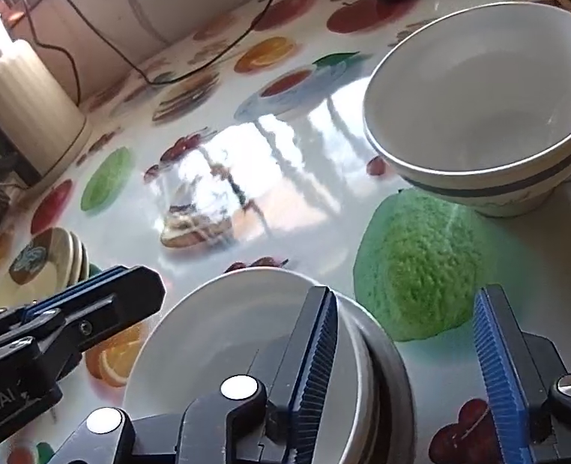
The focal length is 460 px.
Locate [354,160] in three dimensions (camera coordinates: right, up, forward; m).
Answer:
(0.044, 0.046, 0.294)

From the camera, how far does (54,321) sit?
0.136 metres

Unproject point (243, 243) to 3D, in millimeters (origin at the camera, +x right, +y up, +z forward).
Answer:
(-27, -8, 302)

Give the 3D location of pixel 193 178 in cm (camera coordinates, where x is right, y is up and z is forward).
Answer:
(-7.9, 4.4, 38.6)

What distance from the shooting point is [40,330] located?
0.129 meters

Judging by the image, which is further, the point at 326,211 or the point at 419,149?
the point at 326,211

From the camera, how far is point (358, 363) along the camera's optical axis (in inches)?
5.50

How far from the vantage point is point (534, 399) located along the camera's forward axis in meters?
0.069

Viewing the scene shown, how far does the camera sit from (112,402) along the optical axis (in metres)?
0.282

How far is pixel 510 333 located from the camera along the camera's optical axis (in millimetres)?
90

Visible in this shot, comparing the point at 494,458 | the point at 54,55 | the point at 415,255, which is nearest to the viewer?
the point at 494,458

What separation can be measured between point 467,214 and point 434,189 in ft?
0.218

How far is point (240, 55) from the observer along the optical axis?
51.0 centimetres

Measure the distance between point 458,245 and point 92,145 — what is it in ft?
1.732

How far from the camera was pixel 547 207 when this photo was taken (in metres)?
0.198

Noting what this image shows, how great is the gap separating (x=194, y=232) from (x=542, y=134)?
246 millimetres

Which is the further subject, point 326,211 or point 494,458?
point 326,211

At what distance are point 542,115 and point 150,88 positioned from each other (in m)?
0.540

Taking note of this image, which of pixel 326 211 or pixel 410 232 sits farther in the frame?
pixel 326 211

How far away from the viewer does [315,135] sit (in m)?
0.332

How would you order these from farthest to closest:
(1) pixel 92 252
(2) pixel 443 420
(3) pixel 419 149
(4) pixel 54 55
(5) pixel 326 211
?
(4) pixel 54 55
(1) pixel 92 252
(5) pixel 326 211
(3) pixel 419 149
(2) pixel 443 420

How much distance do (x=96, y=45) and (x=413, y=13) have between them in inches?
22.09

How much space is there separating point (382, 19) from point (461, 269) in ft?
0.960
